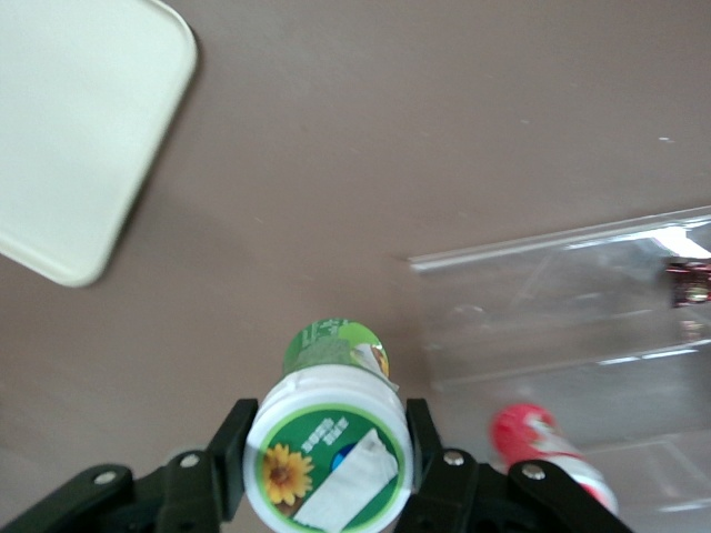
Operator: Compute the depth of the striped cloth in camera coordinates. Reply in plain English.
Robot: This photo doesn't show any striped cloth.
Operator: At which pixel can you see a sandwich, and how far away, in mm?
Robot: This image doesn't seem to have a sandwich in it.
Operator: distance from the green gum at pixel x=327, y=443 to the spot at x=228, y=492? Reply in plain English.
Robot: 30 mm
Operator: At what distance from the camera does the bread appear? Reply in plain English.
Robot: I don't see any bread in this image.
